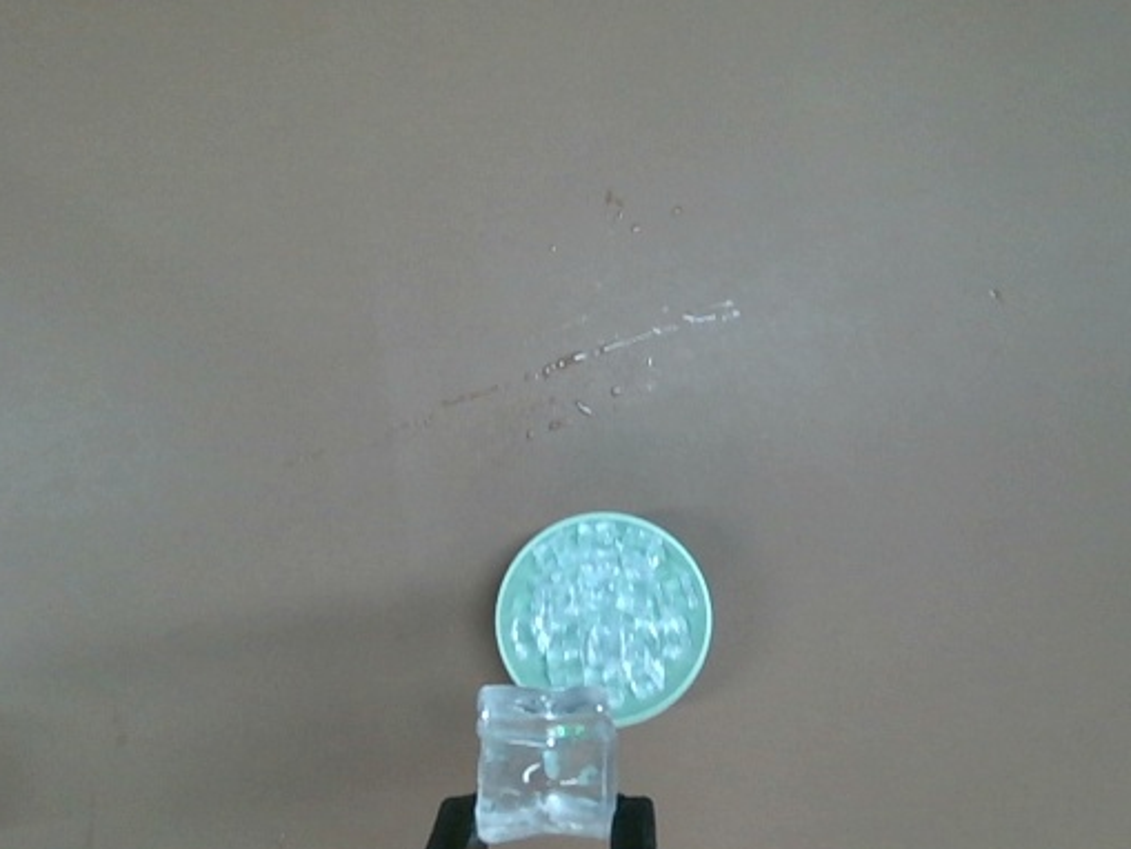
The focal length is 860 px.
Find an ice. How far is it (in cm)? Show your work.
Pixel: (545, 738)
Endpoints: (545, 831), (548, 691)
Apparent size = √((548 - 545)² + (831 - 691)²) = 140 px
True size ≈ 2.7 cm
Distance from the camera = focal length × true size / apparent size = 860 × 2.7 / 140 = 16.6 cm
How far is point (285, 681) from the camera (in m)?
0.582
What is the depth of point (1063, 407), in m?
0.577
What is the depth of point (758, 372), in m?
0.570
